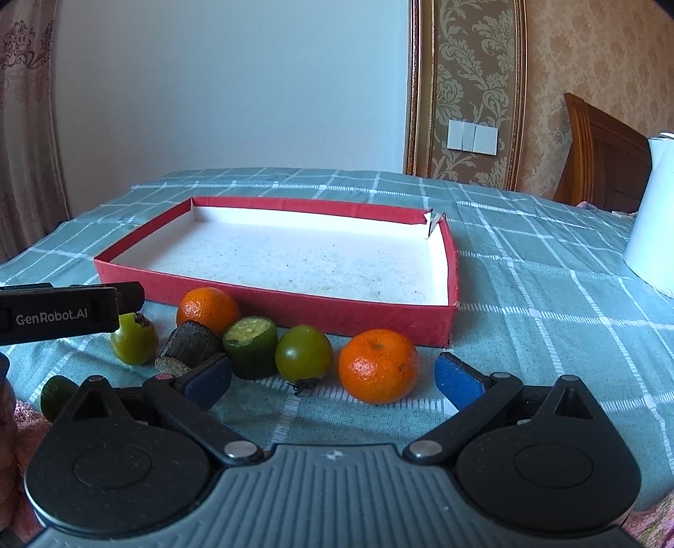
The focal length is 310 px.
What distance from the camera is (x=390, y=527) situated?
0.037 metres

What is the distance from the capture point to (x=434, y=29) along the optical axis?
0.639 m

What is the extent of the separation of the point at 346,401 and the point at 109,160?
111.9cm

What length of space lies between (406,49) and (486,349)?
872mm

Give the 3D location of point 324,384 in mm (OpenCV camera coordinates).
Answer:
(-5, 60, 179)

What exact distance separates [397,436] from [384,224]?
25.6 cm

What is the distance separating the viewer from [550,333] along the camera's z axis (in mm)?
214

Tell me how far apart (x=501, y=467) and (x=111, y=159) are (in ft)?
3.898

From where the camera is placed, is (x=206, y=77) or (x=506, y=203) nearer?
(x=506, y=203)

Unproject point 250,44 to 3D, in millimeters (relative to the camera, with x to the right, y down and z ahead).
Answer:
(-241, -684, 700)

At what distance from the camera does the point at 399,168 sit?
0.891 m

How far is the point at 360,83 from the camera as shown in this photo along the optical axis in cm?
76.7

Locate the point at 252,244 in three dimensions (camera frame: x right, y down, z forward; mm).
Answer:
(-87, -40, 333)

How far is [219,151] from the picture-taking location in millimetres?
857

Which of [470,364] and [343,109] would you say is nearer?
[470,364]

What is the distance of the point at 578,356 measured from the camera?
7.38 inches

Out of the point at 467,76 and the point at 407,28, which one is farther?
the point at 467,76

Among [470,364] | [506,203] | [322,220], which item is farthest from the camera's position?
[506,203]

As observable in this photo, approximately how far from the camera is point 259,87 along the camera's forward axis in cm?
76.8

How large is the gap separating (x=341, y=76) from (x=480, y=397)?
36.05 inches

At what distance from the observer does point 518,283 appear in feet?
0.920

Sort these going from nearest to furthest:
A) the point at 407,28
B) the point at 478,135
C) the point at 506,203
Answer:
1. the point at 506,203
2. the point at 407,28
3. the point at 478,135

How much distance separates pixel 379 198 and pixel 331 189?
9.2cm
